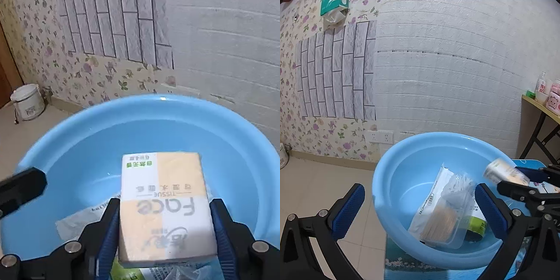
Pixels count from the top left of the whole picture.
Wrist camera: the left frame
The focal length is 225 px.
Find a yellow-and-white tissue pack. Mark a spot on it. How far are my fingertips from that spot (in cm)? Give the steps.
Where the fingertips would meet: pixel (167, 206), depth: about 12.9 cm
Yellow-and-white tissue pack: pixel (165, 209), depth: about 10.7 cm
Ahead = object depth - fingertip depth = 10.7 - 12.9 = -2.2 cm
Right of the fingertips: about -0.1 cm
Down from the fingertips: about -0.5 cm
Total distance = sqrt(ahead^2 + right^2 + down^2) = sqrt((-2.2)^2 + (-0.1)^2 + (-0.5)^2) = 2.3 cm
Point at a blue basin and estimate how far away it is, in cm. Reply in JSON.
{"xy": [257, 150], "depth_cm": 19.9}
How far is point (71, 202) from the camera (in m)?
0.250
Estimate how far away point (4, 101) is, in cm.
174.8
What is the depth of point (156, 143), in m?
0.285
